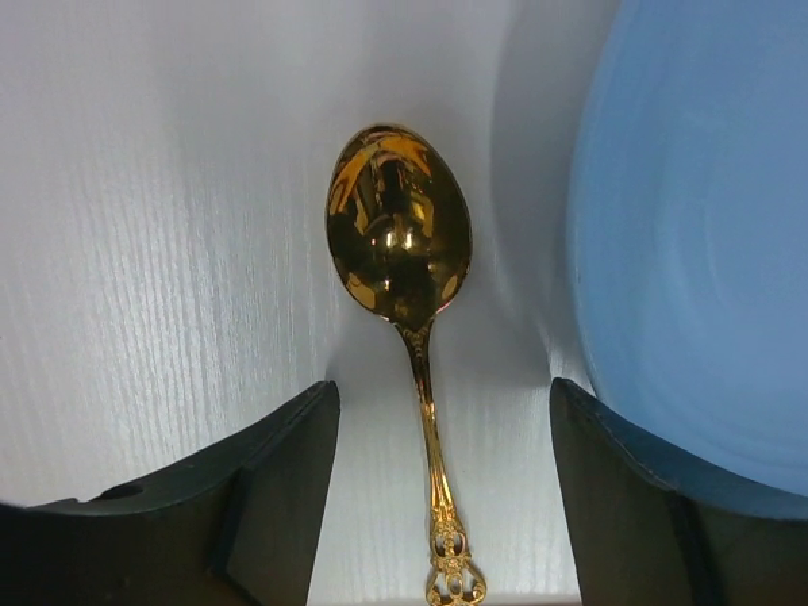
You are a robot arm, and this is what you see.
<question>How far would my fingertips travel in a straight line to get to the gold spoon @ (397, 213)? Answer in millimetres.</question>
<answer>58</answer>
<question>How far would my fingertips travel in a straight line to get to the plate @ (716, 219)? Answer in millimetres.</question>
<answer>85</answer>
